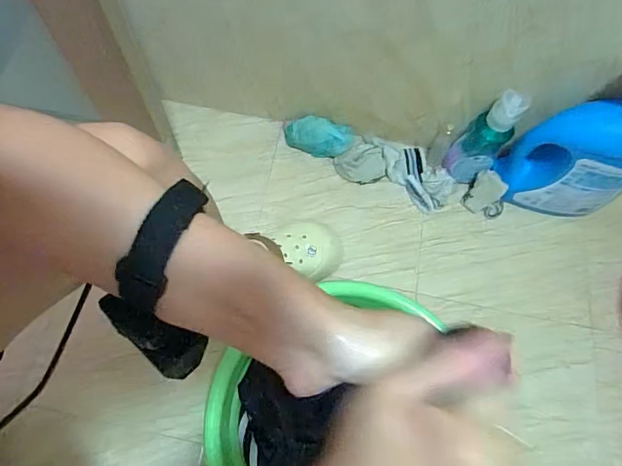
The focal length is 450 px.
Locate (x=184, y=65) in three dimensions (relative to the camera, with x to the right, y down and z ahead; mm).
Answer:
(-236, -311, 816)

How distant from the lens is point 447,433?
0.19 m

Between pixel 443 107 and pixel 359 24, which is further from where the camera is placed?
pixel 443 107

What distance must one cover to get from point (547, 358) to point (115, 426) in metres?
0.69

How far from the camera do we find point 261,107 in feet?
2.89

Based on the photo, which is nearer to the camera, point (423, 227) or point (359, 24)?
point (359, 24)

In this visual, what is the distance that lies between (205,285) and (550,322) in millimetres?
720

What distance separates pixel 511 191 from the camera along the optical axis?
0.81 metres

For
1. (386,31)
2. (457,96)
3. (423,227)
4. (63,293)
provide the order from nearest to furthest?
(63,293), (386,31), (457,96), (423,227)

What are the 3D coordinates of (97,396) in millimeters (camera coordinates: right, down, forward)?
(-335, 254, 706)

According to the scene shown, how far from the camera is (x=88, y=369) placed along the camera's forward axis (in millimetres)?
711

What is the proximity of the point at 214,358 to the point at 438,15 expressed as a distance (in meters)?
0.60

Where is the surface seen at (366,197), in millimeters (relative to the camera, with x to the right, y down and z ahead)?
(101, -68, 843)

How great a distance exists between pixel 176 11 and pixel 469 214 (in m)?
0.61

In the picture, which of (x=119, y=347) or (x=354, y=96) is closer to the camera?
(x=119, y=347)

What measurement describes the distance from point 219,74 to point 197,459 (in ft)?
2.12

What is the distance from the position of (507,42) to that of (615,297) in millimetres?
475

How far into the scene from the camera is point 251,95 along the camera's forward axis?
0.86m

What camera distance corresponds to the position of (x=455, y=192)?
865 millimetres

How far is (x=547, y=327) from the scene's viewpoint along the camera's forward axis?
0.78 m

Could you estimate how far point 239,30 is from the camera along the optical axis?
0.72 m

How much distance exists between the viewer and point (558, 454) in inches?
28.01

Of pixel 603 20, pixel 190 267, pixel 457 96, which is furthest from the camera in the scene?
pixel 457 96
